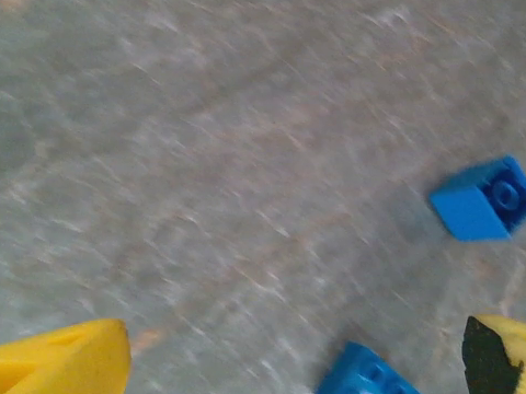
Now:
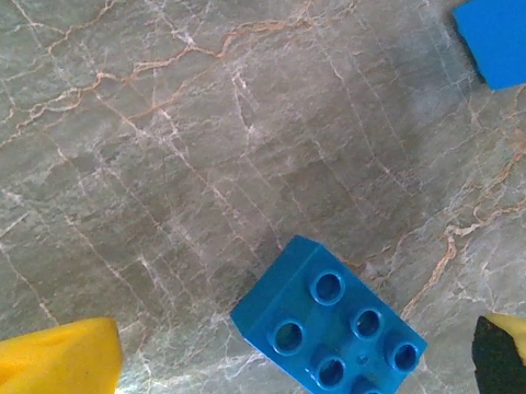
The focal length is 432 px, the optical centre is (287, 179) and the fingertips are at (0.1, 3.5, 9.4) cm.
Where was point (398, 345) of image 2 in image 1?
out of view
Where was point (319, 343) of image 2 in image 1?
out of view
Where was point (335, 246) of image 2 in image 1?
[372, 346]
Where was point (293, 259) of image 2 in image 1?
[349, 357]
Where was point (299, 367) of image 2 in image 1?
out of view
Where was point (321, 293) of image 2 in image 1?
[370, 378]
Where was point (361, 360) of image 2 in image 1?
out of view
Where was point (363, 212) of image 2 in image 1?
[386, 324]
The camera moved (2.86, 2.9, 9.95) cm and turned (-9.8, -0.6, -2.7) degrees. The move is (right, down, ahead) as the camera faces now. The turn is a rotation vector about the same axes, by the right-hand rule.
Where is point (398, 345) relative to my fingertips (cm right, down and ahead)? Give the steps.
Same point in image 1: out of view, so can't triangulate
Estimated depth: about 11.9 cm
Right of the camera = (x - centre x) * depth / focal length = (398 - 287) * 11.9 / 432 = 3.1 cm
Down from the camera = (y - centre y) * depth / focal length = (345 - 179) * 11.9 / 432 = 4.6 cm
From the fingertips = (right, down, depth) - fingertips = (3.1, 4.6, 11.9) - (0.1, 3.5, 9.4) = (3.0, 1.1, 2.5) cm
Between the fingers? no
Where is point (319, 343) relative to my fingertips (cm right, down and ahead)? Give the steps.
Same point in image 1: out of view, so can't triangulate
Estimated depth: about 11.4 cm
Right of the camera = (x - centre x) * depth / focal length = (319 - 287) * 11.4 / 432 = 0.8 cm
Down from the camera = (y - centre y) * depth / focal length = (343 - 179) * 11.4 / 432 = 4.3 cm
From the fingertips = (right, down, depth) - fingertips = (0.8, 4.3, 11.4) - (0.1, 3.5, 9.4) = (0.7, 0.8, 2.0) cm
Between the fingers? maybe
